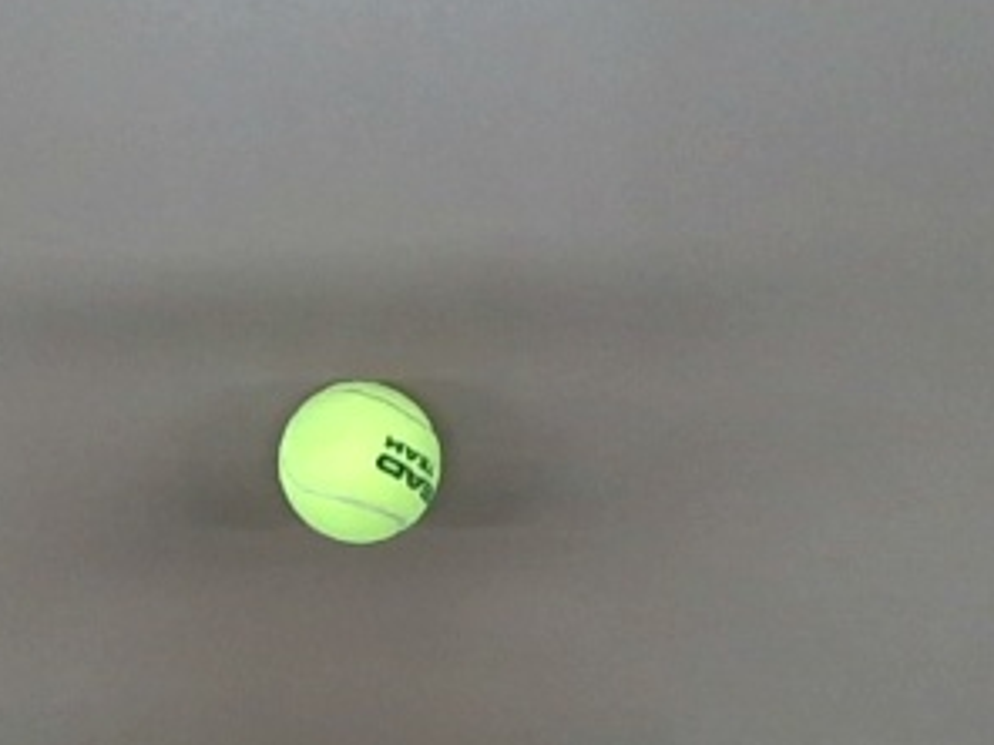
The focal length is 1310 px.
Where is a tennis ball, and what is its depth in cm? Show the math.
Location: (364, 464)
Opposite edges: (359, 380), (359, 545)
Size in pixels = 545 − 380 = 165 px
Physical size ≈ 6.1 cm
Depth = focal length × physical size ÷ size in pixels = 1310 × 6.1 ÷ 165 = 48.4 cm
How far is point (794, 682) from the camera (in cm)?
55.4
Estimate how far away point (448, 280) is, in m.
0.512
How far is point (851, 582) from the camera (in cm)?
54.0
